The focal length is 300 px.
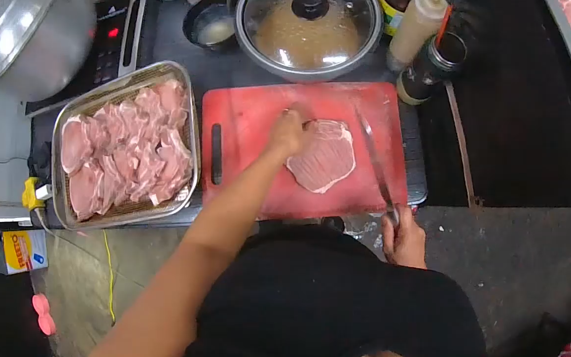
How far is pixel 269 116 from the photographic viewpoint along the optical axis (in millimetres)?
576

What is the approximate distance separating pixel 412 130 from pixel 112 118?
0.614m

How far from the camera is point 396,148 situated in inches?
21.89

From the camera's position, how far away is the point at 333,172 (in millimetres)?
558

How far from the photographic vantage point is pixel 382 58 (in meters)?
0.600

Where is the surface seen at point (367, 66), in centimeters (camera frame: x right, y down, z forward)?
(17.5, -24.7, 61.9)

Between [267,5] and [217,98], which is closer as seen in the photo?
[267,5]

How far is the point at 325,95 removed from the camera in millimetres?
585

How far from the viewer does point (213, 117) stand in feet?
1.914

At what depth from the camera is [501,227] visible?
1210 millimetres

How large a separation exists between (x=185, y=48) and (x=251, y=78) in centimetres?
16.9

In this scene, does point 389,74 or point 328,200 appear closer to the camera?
point 328,200

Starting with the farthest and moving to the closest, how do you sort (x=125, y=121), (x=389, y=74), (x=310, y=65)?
(x=389, y=74) > (x=125, y=121) > (x=310, y=65)

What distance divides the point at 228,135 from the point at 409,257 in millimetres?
391

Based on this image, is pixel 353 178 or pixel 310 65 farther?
pixel 353 178

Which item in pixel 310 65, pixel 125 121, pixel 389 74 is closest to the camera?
pixel 310 65

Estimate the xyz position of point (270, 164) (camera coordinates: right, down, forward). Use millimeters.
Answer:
(-22, -21, 441)

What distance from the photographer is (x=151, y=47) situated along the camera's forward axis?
613mm

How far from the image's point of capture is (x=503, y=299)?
1232 millimetres

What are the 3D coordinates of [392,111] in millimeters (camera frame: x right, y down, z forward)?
(209, -132, 561)

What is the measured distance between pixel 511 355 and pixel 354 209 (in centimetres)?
189.6

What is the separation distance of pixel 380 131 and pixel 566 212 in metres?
1.490

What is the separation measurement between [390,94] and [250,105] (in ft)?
0.911
